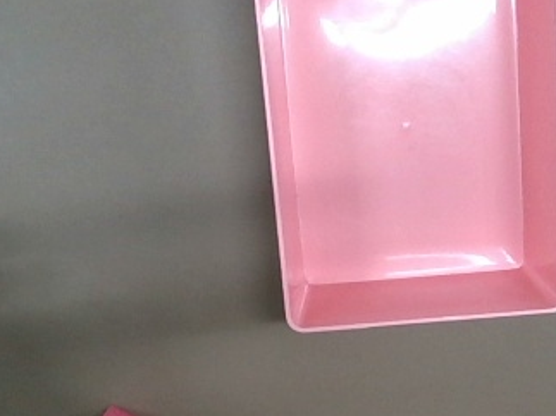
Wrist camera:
If I'm looking through this camera, how far away is the pink tray @ (544, 114), in cm? A rough figure will do. Write numbers in words. Answer: Fifty-five centimetres.
What depth does the camera see the point at (171, 258) at, in cm? A rough figure will do. Write numbers in words. Answer: Sixty-seven centimetres.
Depth estimate for the point at (364, 367), please. (in cm) A rough figure will do. Write numbers in words. Answer: Sixty-eight centimetres.
Compute the depth of the point at (463, 91) in camera coordinates. (in cm) A rough figure will do. Write numbers in words. Answer: Sixty-one centimetres.
Looking at this photo, what's the depth of the point at (23, 90), in cm? A rough figure will do. Write numbers in words. Answer: Sixty-five centimetres.
depth of the point at (81, 198)
(in cm) A rough figure will do. Write numbers in words. Answer: Sixty-seven centimetres.
At what distance from the camera does the point at (431, 299) appear, in cm? A rough figure will do. Write numbers in words. Answer: Sixty centimetres.
